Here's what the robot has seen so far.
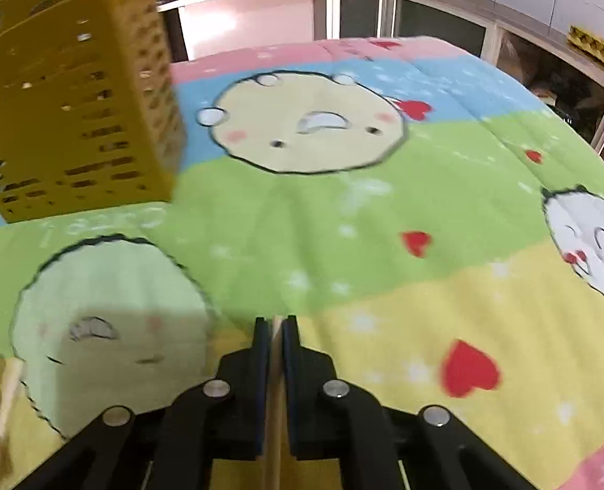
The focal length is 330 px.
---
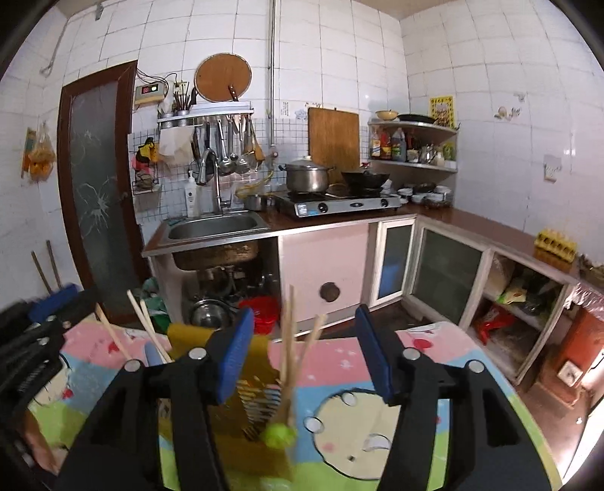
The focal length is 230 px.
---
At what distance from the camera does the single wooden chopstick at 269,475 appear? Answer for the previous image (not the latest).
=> It's about 0.094 m away.
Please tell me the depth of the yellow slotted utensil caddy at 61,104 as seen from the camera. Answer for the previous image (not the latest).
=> Around 0.121 m.
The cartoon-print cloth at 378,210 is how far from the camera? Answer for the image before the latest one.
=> Maybe 0.163 m.
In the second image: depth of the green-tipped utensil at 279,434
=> The depth is 0.112 m.
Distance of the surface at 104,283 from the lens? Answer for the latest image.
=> 1.236 m.
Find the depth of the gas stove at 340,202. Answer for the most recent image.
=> 1.193 m or so.
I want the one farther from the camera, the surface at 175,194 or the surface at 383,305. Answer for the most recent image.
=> The surface at 383,305, I'd say.
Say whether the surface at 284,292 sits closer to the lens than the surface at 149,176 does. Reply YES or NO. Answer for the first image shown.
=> YES
